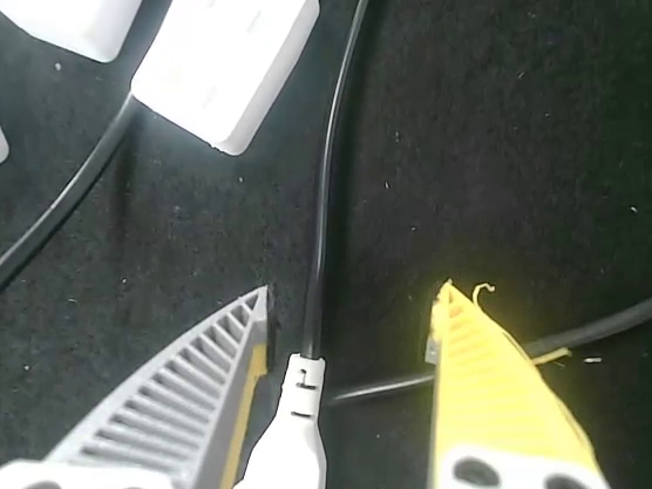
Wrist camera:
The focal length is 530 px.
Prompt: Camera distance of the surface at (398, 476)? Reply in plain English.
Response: The surface at (398, 476) is at a depth of 0.143 meters.

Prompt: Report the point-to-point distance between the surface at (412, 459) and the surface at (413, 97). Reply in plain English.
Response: As the crow flies, the surface at (412, 459) to the surface at (413, 97) is 0.097 meters.

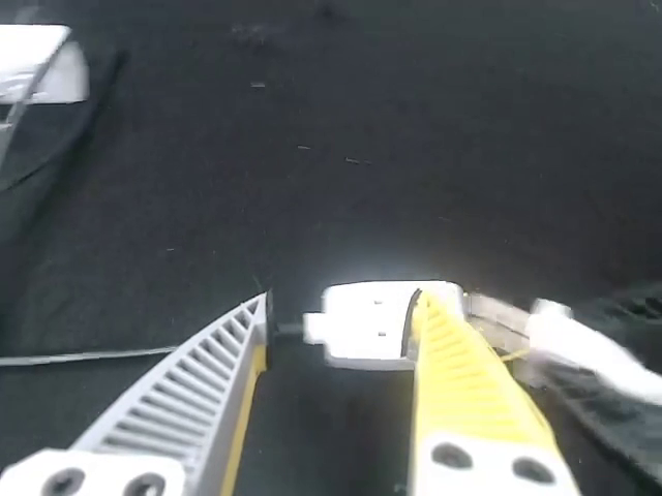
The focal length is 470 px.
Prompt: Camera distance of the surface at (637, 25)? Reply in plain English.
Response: The surface at (637, 25) is at a depth of 0.327 meters.

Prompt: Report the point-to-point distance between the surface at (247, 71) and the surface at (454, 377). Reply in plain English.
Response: As the crow flies, the surface at (247, 71) to the surface at (454, 377) is 0.213 meters.

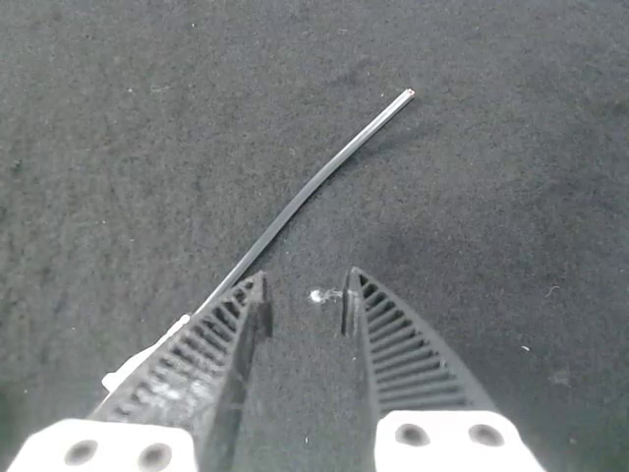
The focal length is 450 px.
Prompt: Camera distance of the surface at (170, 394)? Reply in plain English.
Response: The surface at (170, 394) is at a depth of 0.090 meters.

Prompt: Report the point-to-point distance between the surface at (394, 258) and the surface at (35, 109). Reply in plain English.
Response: As the crow flies, the surface at (394, 258) to the surface at (35, 109) is 0.198 meters.

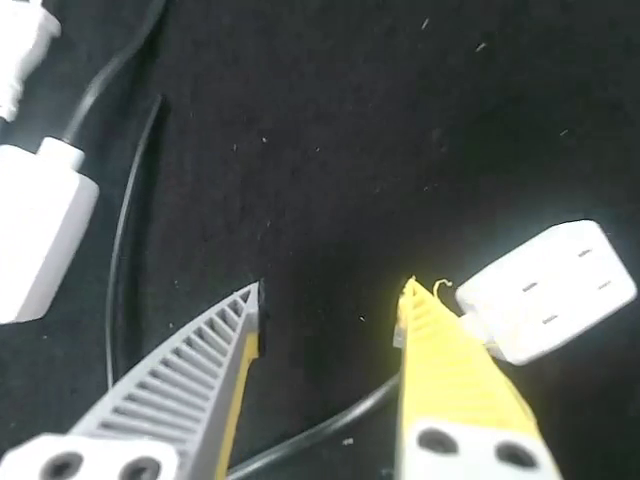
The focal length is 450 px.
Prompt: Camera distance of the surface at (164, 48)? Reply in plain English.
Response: The surface at (164, 48) is at a depth of 0.169 meters.

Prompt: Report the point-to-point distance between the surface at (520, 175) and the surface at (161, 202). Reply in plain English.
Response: As the crow flies, the surface at (520, 175) to the surface at (161, 202) is 0.132 meters.

